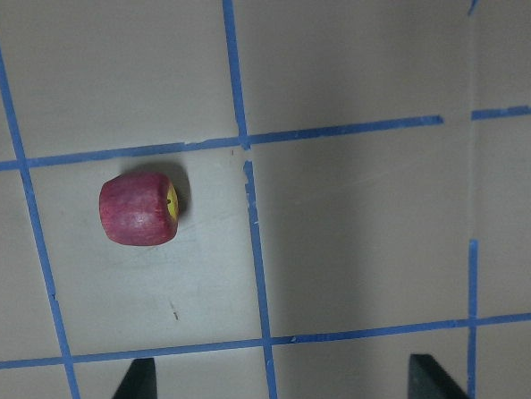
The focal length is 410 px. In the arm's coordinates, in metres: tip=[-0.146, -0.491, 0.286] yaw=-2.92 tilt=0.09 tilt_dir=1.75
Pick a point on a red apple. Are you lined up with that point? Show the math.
Red apple: at (139, 200)
Spot straight below the gripper: (261, 213)
Offset right in the image ≈ -0.115 m
Offset up in the image ≈ 0.027 m
Image right, in the arm's axes = (cos(yaw), sin(yaw)) = (cos(-2.92), sin(-2.92)) = (-0.976, -0.220)
Image up, in the arm's axes = (-sin(yaw), cos(yaw)) = (0.220, -0.976)
Move = offset right × image right + offset up × image up = -0.115 × (-0.976, -0.220) + 0.027 × (0.220, -0.976) = (0.118, -0.001) m
Target = tip + move = (-0.146, -0.491) + (0.118, -0.001) = (-0.028, -0.492) m
Distance to move = √(0.118² + (-0.001)²) = 0.118 m
Lined up (within 0.02 m)? 0.118 ≥ 0.02, so no
